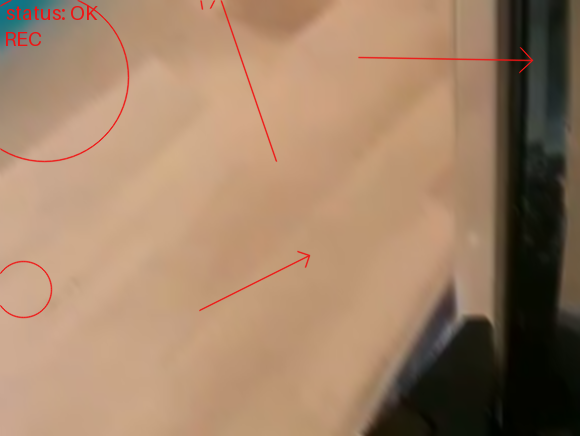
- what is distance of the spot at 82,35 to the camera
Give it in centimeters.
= 44.6
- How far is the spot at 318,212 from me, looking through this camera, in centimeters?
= 43.2
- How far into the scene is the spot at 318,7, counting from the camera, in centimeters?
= 49.0
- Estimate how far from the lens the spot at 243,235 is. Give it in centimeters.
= 41.8
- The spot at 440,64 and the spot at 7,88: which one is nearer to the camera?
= spot at 7,88
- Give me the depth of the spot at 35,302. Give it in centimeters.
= 38.5
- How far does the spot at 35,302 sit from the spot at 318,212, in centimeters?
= 16.7
